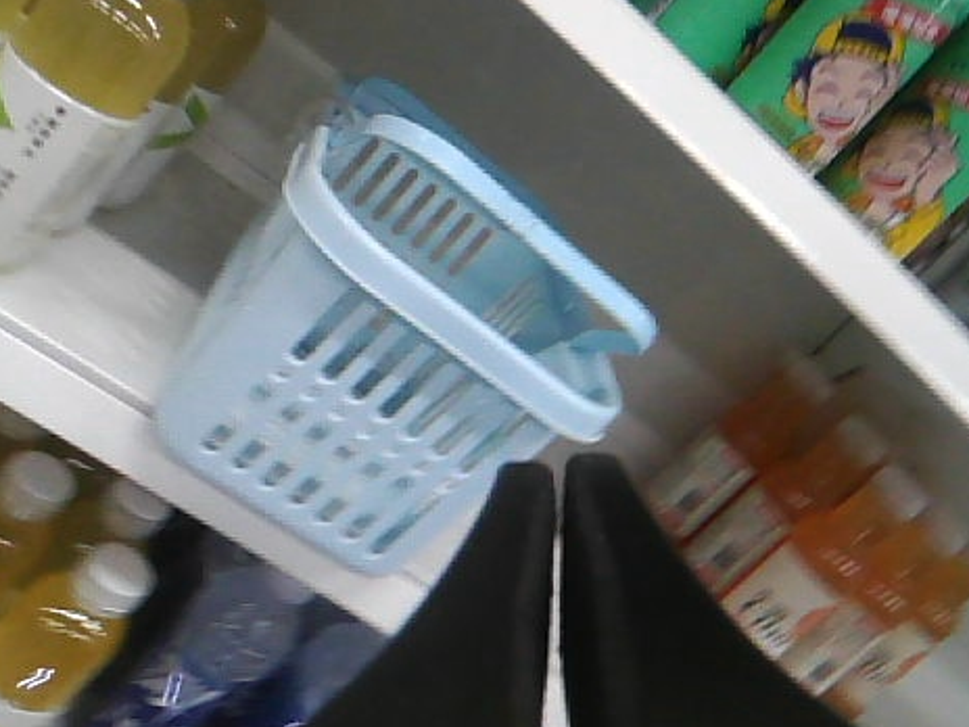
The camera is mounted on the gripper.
How far across, left or right, is the basket handle seen at (631, 335) from the jaws? [millimeters] Just the number. Count right as positive.
=> 43
How far ahead, along the approach direction, is the basket handle seen at (631, 335) from the gripper fingers? [millimeters] Just the number.
=> 353
